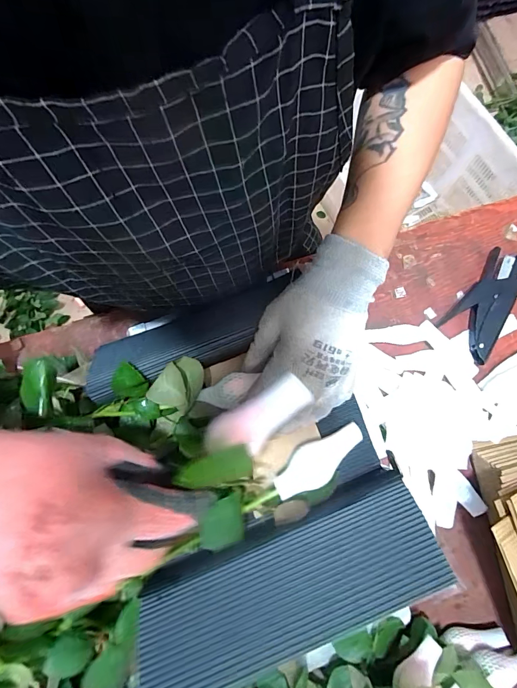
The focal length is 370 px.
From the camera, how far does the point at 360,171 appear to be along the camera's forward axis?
275 millimetres

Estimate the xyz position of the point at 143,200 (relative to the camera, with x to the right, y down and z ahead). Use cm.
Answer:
(-6.4, -8.2, 21.2)

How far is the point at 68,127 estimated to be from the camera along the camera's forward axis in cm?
16.2

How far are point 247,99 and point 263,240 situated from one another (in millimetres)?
122

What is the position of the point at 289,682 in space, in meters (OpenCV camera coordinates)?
(0.035, 0.346, 0.401)

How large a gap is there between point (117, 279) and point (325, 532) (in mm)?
250

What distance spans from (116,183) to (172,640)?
0.293 metres

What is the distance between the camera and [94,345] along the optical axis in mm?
511

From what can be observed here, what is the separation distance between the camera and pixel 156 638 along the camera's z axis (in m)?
0.269

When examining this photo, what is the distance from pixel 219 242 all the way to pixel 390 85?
0.602ft

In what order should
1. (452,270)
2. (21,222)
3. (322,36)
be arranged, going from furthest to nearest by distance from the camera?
1. (452,270)
2. (21,222)
3. (322,36)

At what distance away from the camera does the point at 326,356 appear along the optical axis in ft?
0.869

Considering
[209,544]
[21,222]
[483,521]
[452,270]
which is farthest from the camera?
[452,270]

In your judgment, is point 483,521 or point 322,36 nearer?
point 322,36

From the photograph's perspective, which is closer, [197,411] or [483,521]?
[197,411]

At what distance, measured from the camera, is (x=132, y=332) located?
0.490 metres

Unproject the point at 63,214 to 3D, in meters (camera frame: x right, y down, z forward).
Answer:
(-0.101, -0.069, 0.200)

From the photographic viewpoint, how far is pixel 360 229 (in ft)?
0.861

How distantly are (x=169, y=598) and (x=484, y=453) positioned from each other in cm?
35.0

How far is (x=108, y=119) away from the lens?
0.521 feet

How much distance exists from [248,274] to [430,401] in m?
0.285

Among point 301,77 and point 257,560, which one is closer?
point 301,77

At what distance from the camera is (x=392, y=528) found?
27.0 centimetres
